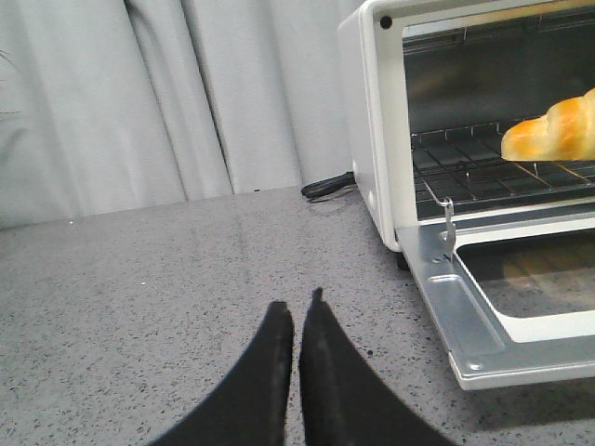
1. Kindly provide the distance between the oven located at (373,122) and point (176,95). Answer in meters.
0.417 m
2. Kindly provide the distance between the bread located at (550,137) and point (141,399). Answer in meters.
0.311 m
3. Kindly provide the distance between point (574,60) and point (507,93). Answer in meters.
0.071 m
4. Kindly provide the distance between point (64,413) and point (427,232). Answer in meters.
0.263 m
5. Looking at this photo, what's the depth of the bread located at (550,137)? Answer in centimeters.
31.2 cm
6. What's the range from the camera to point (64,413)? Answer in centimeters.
27.6 cm
